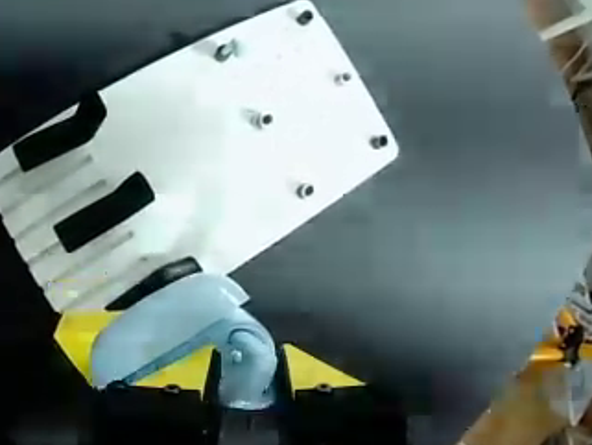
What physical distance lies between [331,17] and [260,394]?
0.318 meters

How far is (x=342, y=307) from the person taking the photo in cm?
31.4

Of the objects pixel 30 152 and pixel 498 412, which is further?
pixel 498 412

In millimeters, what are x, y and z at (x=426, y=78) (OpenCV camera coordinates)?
(132, -141, 355)

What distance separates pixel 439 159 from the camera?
357 mm

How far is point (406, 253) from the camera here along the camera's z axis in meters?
0.339

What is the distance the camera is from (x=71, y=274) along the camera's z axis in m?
0.232

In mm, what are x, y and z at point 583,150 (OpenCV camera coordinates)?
(461, -109, 490)

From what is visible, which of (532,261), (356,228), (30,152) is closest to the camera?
(30,152)

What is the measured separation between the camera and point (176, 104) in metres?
0.261

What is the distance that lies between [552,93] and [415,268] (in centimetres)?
36.7

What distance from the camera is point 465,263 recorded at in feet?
1.211

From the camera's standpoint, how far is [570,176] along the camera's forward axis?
46.5 cm

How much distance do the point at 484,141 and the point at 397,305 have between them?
0.666 feet

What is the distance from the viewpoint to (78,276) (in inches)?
9.20

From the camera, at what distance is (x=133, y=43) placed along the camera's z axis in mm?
255

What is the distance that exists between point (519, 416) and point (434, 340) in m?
1.451

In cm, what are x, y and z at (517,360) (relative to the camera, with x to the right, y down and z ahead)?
(28.0, 17.3, 41.2)

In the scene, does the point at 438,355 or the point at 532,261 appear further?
the point at 532,261

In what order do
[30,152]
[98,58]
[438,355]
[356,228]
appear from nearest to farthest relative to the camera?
[30,152], [98,58], [356,228], [438,355]

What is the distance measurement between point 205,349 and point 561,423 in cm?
219.5

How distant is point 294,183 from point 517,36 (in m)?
0.406

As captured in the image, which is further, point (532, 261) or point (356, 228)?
point (532, 261)
